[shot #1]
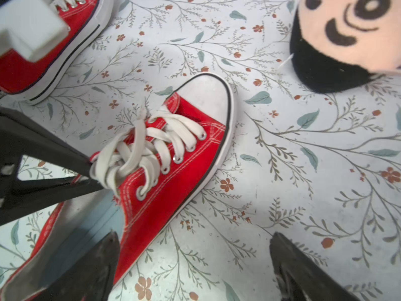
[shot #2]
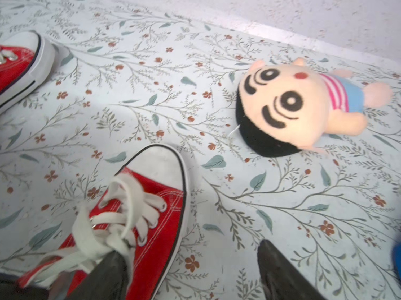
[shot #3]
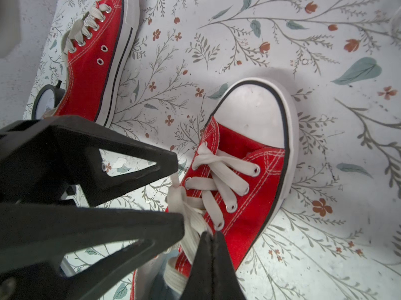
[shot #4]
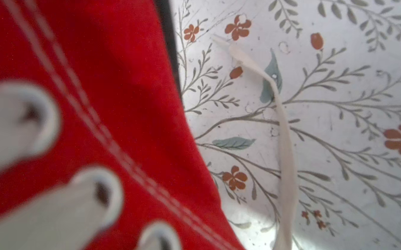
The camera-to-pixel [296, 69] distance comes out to 4.9 inches.
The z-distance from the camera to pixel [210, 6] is 5.6 inches.
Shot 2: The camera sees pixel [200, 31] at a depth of 16.6 inches.
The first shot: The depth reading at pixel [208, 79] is 7.7 inches.
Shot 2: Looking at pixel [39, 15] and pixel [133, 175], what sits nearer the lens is pixel [133, 175].
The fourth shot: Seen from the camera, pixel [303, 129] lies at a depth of 4.9 inches.
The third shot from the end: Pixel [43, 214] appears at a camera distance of 7.5 inches.
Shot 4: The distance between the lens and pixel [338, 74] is 4.6 inches.
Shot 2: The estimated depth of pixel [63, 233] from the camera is 7.2 inches.
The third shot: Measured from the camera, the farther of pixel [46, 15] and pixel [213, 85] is pixel [46, 15].
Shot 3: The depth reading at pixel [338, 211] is 5.3 inches.
